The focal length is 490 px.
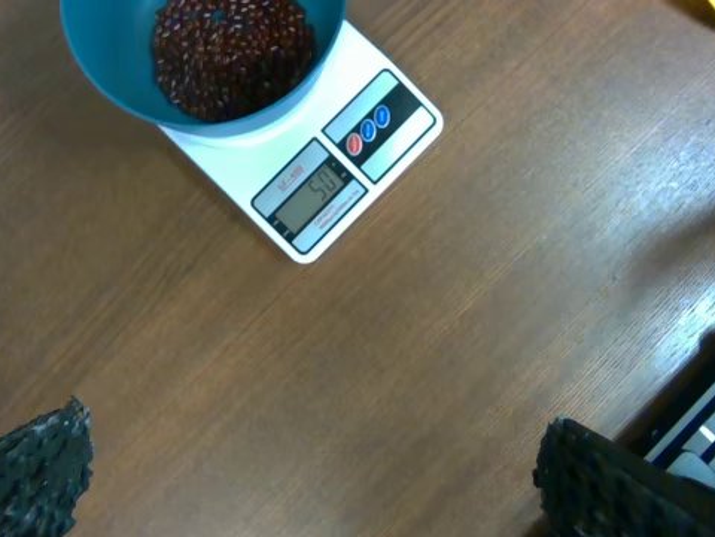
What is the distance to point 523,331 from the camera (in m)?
0.37

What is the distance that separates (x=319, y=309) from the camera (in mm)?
361

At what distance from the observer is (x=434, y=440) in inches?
14.05

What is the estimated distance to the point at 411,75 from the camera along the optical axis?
38.0 cm

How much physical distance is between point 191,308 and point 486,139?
0.26 m

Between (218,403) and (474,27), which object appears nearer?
(218,403)

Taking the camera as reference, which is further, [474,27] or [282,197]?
[474,27]

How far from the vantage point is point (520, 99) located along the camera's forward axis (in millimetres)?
382

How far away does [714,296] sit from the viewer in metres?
0.38

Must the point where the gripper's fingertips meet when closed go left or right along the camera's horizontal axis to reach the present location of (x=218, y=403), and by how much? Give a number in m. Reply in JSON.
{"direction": "left", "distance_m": 0.096}

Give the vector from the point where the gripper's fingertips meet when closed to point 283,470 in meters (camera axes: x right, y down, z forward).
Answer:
(-0.046, 0.114, 0.255)

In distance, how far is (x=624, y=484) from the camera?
76mm

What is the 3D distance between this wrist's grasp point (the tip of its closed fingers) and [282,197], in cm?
26.9

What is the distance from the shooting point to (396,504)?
352mm

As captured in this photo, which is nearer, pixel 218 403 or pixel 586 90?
pixel 218 403

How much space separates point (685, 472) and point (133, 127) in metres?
0.47

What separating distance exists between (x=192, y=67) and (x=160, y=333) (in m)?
0.19

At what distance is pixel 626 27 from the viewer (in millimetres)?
391

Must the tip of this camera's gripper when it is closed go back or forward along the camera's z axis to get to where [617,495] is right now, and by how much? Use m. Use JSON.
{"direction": "back", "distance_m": 0.017}

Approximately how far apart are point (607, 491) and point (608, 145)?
0.36 metres

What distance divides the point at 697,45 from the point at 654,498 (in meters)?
0.44

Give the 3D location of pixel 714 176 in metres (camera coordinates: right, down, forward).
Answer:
(0.270, -0.070, 0.384)

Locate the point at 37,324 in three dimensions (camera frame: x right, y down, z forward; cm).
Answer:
(-24.3, 4.3, 35.0)

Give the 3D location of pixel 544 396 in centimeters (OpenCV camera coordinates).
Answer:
(13.6, 9.4, 36.4)

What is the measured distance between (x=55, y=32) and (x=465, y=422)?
0.44 meters
